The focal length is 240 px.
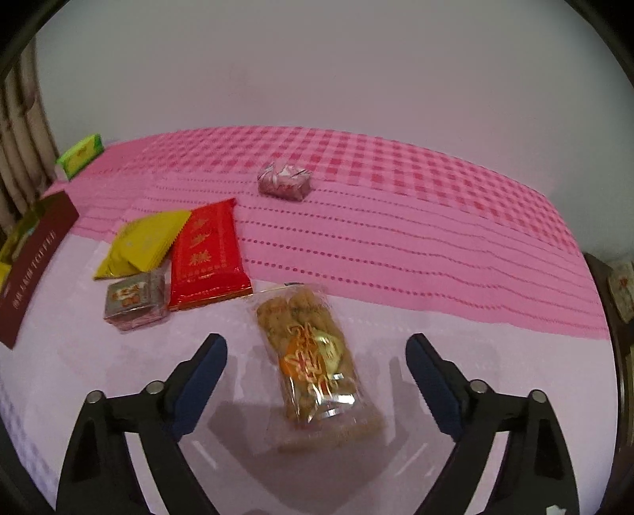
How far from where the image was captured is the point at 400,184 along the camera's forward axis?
24.9cm

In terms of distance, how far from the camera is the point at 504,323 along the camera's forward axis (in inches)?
5.76

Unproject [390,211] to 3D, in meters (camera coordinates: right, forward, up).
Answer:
(0.070, 0.218, 0.054)

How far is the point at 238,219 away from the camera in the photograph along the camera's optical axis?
208mm

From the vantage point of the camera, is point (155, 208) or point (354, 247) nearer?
point (354, 247)

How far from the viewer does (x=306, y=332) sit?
0.402 ft

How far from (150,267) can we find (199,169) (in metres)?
0.175

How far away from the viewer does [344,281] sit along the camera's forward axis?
170 millimetres

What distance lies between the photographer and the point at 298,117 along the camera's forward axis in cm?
33.8

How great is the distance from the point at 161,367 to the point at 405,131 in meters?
0.410

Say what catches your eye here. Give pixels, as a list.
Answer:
- ungripped clear biscuit pack (317,357)

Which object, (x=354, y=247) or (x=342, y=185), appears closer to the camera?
(x=354, y=247)

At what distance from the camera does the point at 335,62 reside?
0.837 feet

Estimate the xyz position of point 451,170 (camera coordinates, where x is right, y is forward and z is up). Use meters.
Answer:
(0.188, 0.282, 0.137)

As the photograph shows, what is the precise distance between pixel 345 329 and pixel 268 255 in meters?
0.080

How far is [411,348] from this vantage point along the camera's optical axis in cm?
10.2

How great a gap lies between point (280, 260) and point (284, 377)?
92 millimetres

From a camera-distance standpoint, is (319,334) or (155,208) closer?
(319,334)
